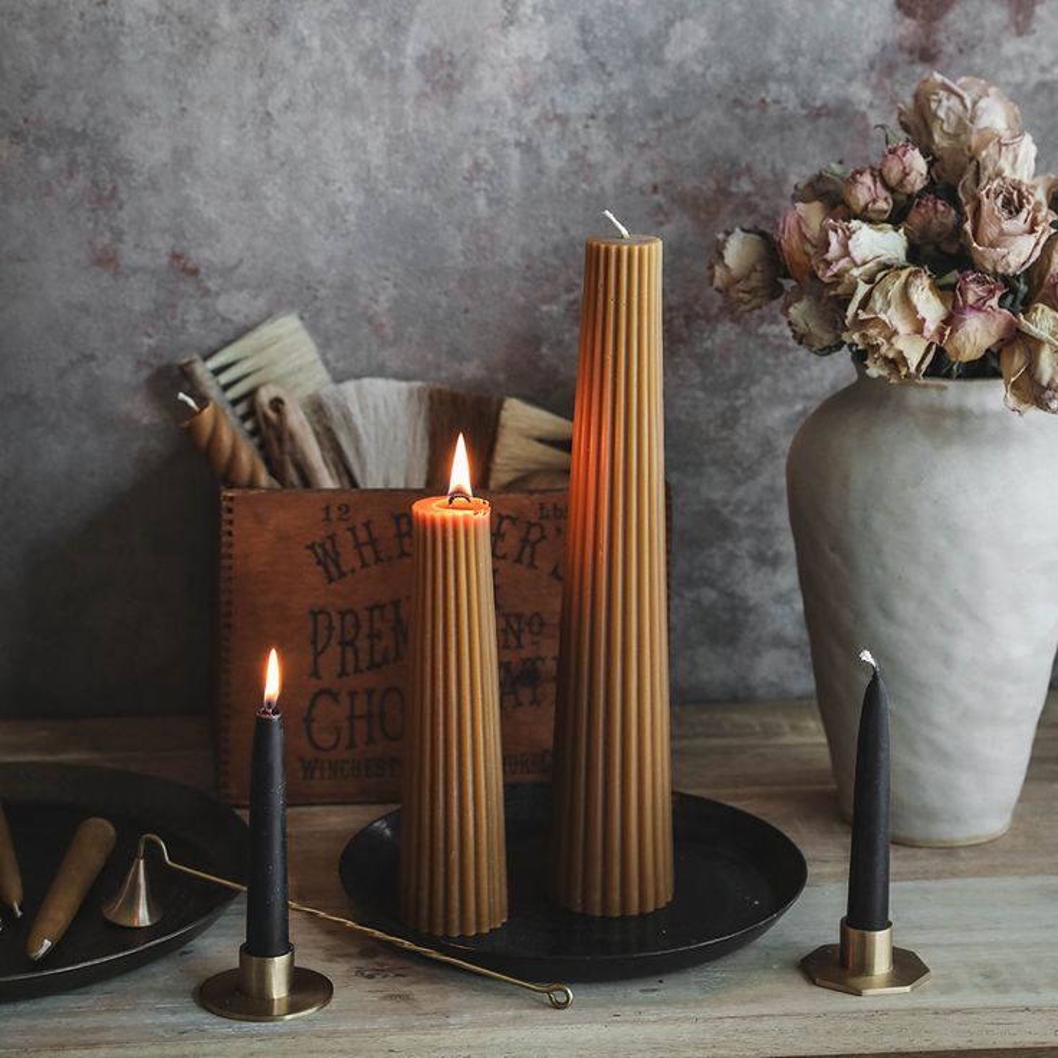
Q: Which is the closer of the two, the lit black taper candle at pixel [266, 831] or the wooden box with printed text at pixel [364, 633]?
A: lit black taper candle
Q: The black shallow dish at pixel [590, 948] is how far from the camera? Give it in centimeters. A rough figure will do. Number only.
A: 101
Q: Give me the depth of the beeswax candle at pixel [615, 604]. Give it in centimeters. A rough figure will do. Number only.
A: 102
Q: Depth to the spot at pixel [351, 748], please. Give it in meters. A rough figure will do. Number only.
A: 1.17
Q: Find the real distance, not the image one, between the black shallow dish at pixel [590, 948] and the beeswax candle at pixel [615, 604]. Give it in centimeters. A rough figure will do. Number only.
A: 14
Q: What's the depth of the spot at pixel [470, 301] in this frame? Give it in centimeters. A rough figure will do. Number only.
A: 126
